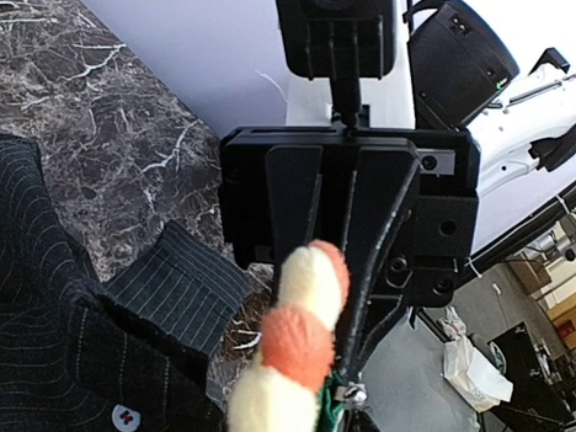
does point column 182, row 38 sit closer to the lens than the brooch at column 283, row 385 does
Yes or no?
No
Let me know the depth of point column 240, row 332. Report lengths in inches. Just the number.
17.0
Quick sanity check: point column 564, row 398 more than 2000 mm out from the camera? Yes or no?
Yes
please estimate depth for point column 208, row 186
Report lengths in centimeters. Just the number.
54.7
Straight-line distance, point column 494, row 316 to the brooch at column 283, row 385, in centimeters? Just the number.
446.9
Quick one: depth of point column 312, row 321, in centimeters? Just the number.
6.8
